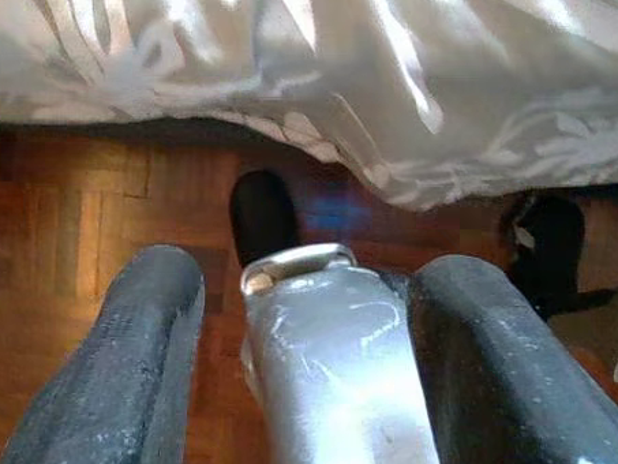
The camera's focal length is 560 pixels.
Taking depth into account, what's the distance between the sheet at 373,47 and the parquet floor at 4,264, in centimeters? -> 56.4 centimeters
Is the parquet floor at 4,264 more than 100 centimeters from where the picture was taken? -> nope
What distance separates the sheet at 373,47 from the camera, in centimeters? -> 22.3 centimeters or so.
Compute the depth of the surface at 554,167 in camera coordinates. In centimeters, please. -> Depth: 29.9 centimeters.
